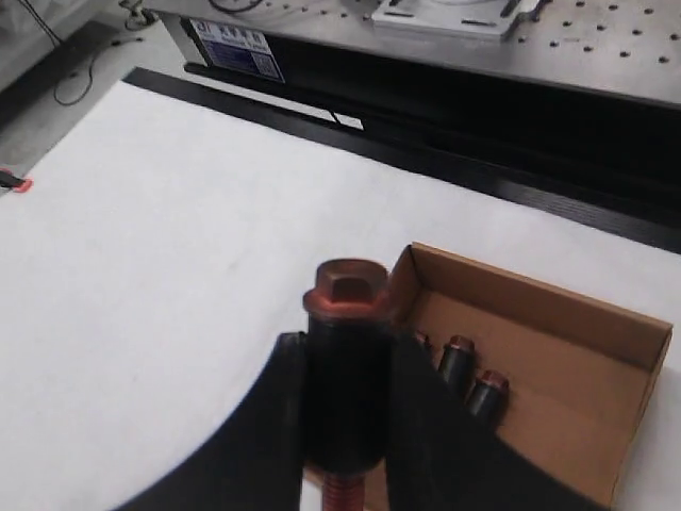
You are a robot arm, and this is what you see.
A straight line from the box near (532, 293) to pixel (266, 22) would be 0.39m long.
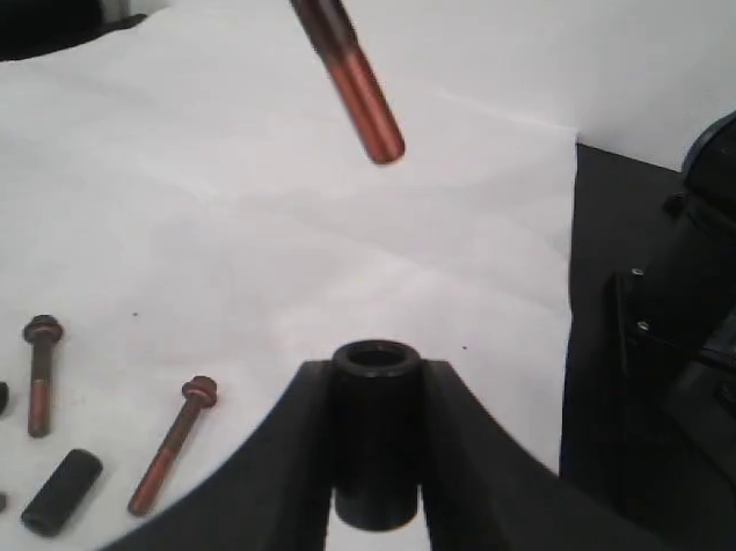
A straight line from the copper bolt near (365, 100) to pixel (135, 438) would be 0.25m long.
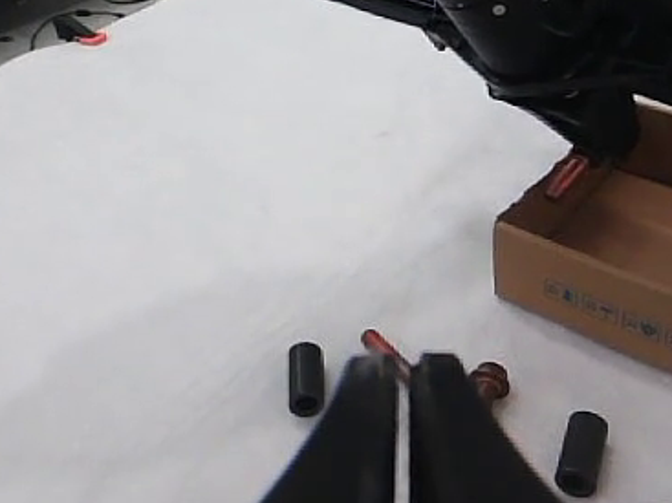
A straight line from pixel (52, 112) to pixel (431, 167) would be 0.31m long.
